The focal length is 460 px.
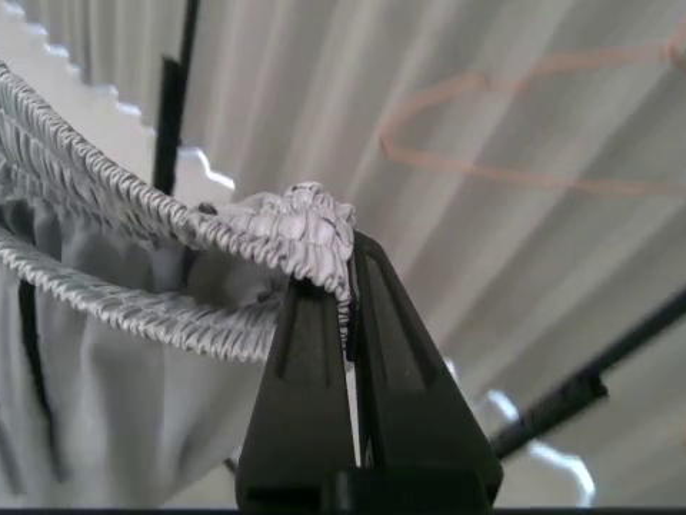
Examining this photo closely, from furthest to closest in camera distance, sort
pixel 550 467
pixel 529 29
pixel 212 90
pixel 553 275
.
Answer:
pixel 212 90
pixel 550 467
pixel 553 275
pixel 529 29

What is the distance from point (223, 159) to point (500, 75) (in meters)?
1.007

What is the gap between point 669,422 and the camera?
3.788 ft

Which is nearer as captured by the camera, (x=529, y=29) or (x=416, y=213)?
(x=529, y=29)

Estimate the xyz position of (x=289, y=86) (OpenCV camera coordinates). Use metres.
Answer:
(-0.163, -0.514, 1.385)

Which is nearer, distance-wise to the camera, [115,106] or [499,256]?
[499,256]

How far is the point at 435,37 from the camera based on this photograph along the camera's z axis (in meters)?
1.099

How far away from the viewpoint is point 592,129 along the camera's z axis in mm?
1006

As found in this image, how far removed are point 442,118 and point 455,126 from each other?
39 millimetres

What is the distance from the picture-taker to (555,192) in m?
1.088

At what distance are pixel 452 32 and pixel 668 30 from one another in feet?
1.317

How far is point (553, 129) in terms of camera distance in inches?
41.40

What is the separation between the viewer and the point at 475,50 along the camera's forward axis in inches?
42.30

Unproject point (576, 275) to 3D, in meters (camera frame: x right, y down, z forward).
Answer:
(0.543, 0.042, 1.134)

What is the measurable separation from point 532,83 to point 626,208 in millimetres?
330

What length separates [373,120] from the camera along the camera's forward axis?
128.7 cm

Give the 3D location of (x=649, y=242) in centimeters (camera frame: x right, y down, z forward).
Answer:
(64.0, -3.2, 102.7)

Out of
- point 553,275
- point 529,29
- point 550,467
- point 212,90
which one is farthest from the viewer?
point 212,90

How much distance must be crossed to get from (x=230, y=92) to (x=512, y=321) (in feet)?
3.693

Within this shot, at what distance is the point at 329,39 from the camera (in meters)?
1.263

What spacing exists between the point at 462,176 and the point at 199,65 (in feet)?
3.254

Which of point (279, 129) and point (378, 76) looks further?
point (279, 129)

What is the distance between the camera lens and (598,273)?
3.619 feet
